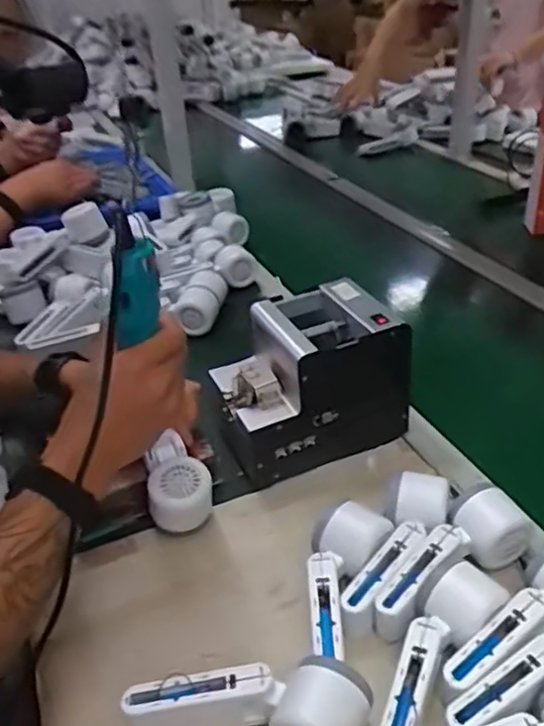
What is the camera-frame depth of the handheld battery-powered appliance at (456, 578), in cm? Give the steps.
Edge pixels: (514, 503), (387, 641)
Real size across the line of sight ≈ 15.9 cm
Size in the image = √((514 − 387)² + (641 − 503)²) = 188 px
Focal length ≈ 670 px
Distance = focal length × real size ÷ size in the image = 670 × 15.9 ÷ 188 = 56.7 cm
